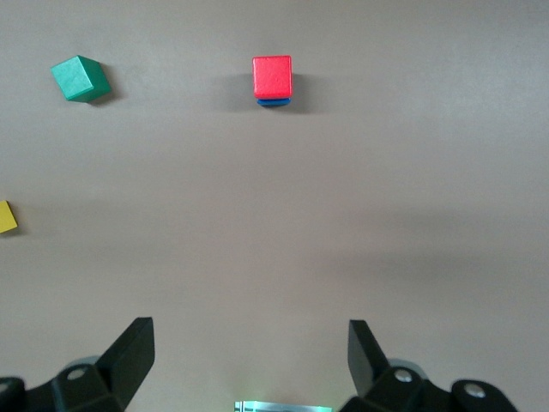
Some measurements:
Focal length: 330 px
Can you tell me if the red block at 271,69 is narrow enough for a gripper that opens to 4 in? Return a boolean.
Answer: True
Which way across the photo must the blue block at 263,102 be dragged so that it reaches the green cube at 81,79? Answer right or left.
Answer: Left.
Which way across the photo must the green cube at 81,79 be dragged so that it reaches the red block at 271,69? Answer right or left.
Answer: Right.
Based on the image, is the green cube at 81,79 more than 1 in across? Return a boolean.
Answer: True
